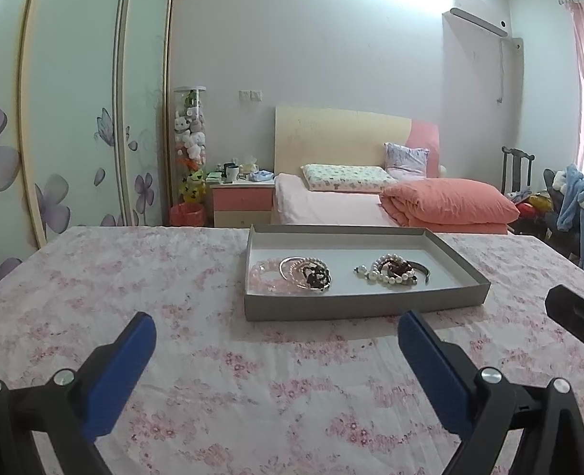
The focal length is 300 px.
How far does the camera sit from the orange quilt at (x=447, y=206)?
127 cm
What is the Euclidean distance between point (x=181, y=89) and the orange quilt at (x=447, y=206)?
195 cm
Can you see whether the flower-printed wardrobe at (x=40, y=112) or the nightstand at (x=242, y=204) is farther from the camera?
the nightstand
distance from camera to the shallow grey tray at (x=366, y=304)?
31 cm
Estimate the distance between the camera and point (x=441, y=259).
45 cm
How much distance separates the camera from point (x=354, y=107)?
224 cm
what's the gap in depth from the pink floral cloth at (x=207, y=376) to point (x=159, y=303)
9 cm
Point (x=226, y=258) — depth?
44 cm
